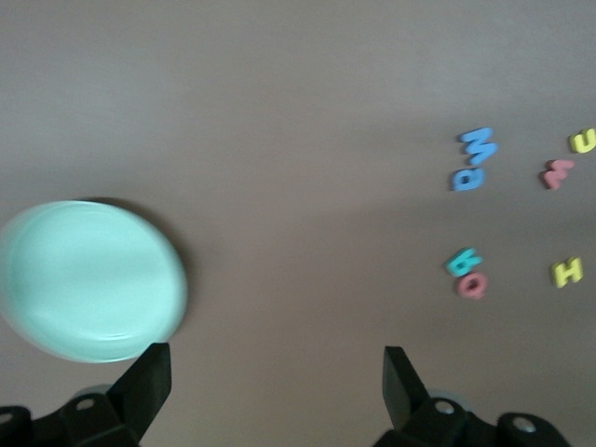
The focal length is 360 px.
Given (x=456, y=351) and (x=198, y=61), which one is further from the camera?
(x=456, y=351)

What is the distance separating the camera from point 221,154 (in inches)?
15.47

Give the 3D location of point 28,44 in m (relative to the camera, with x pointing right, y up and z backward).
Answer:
(-0.267, 0.179, -0.351)

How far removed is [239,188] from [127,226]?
0.133m

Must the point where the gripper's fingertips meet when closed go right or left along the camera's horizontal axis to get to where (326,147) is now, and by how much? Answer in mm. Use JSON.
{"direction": "right", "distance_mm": 38}

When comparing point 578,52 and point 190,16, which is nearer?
point 190,16

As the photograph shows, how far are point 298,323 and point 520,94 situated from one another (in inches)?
14.58

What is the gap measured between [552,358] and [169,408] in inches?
21.01

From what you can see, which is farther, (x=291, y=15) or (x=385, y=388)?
(x=291, y=15)

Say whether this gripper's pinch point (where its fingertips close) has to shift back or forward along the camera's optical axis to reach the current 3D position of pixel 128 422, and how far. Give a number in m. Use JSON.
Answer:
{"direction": "back", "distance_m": 0.047}

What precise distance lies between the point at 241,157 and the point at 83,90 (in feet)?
0.567

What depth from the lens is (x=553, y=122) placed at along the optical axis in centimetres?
40.8

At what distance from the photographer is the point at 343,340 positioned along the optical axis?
470 mm

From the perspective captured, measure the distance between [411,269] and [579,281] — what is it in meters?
0.231

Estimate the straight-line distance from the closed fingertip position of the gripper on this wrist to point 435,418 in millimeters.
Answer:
81

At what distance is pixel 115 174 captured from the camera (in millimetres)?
392

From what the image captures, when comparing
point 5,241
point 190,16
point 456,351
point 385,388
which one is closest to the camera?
point 385,388

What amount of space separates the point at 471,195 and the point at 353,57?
8.24 inches

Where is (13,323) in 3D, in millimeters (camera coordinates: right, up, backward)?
(-348, -116, -433)

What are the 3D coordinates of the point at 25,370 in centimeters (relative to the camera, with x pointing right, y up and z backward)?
(-35.0, -18.1, -45.5)

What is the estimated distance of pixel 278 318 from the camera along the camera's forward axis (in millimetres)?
455

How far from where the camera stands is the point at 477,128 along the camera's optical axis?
0.403 m

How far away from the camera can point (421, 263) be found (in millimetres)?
446

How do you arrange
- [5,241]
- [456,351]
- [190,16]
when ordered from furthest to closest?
[456,351]
[5,241]
[190,16]

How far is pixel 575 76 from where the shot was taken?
395mm

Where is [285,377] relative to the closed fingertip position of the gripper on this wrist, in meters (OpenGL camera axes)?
(-0.010, -0.138, -0.317)

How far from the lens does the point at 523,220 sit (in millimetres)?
440
